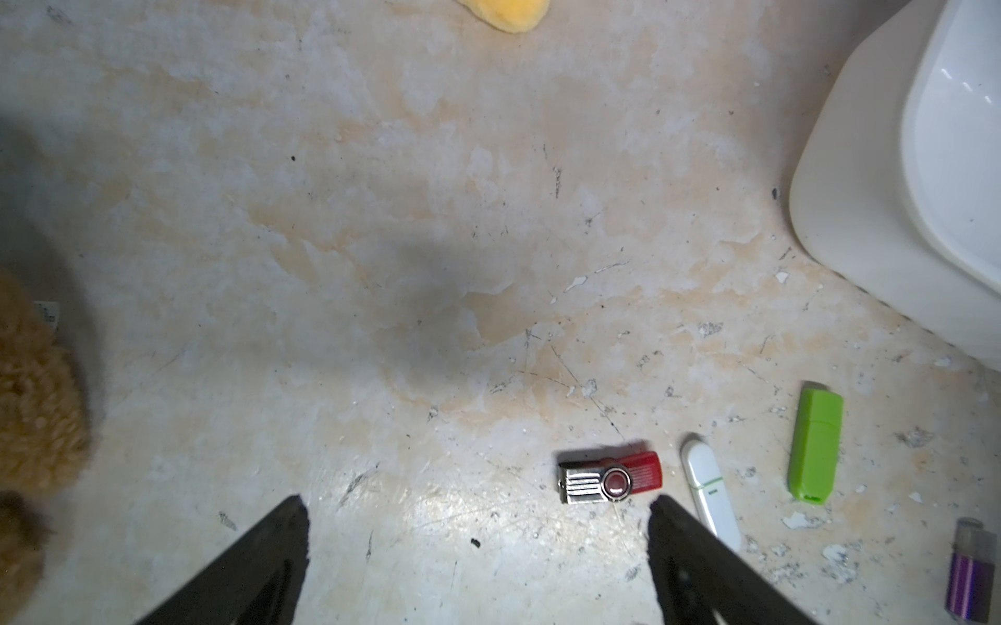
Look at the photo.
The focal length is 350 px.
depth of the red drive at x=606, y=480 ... 0.181 meters
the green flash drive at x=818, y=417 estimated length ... 0.059 meters
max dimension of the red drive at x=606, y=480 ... 0.055 meters
